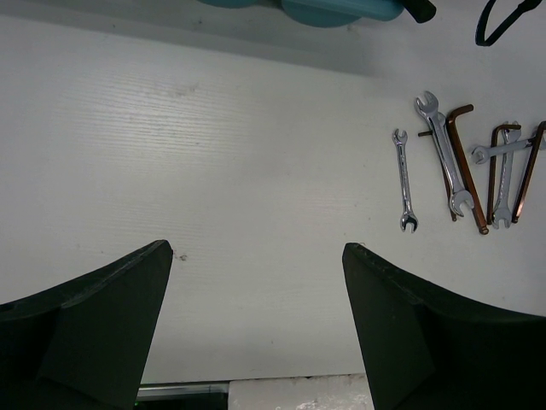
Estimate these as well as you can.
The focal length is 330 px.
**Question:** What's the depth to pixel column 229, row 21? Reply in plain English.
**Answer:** Maybe 39.4 cm.

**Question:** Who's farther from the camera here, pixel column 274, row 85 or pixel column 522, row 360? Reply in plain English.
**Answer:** Pixel column 274, row 85, it's more distant.

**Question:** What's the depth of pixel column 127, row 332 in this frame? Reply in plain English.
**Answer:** Estimated at 10.6 cm.

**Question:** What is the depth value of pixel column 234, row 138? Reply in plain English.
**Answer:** About 38.9 cm.

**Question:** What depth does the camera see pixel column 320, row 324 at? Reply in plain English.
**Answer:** 40.2 cm, roughly.

